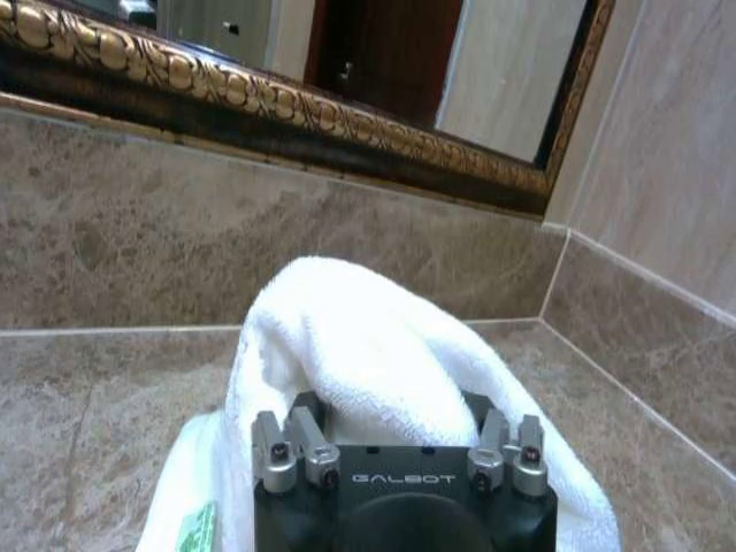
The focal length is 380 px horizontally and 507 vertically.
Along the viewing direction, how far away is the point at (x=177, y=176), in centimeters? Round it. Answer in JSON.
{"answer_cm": 26}

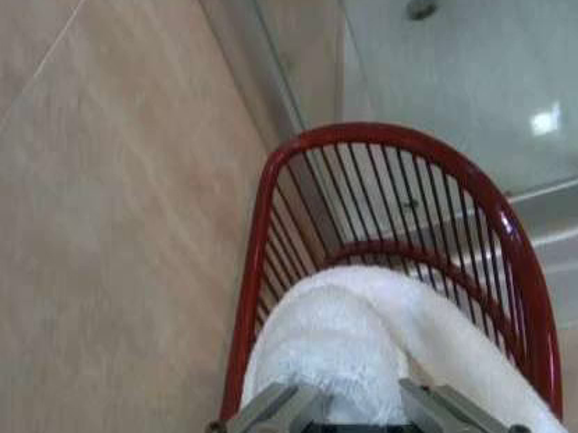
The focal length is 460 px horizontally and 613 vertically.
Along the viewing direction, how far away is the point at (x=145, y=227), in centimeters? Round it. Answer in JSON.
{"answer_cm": 33}

